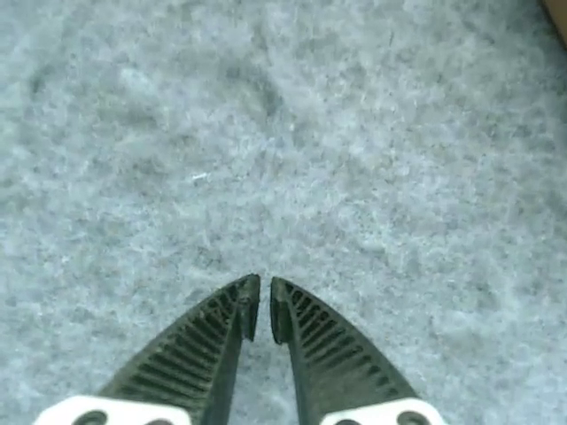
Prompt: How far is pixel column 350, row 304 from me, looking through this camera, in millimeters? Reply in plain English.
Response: Pixel column 350, row 304 lies at roughly 134 millimeters from the camera.

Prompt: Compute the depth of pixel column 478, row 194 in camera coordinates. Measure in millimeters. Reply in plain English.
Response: From where the picture was taken, pixel column 478, row 194 is about 140 millimeters away.

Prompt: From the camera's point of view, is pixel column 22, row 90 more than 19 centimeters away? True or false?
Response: False.

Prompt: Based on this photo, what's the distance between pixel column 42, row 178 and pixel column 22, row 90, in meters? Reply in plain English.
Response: Going straight from pixel column 42, row 178 to pixel column 22, row 90 covers 0.034 meters.

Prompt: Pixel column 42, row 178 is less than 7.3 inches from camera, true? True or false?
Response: True.

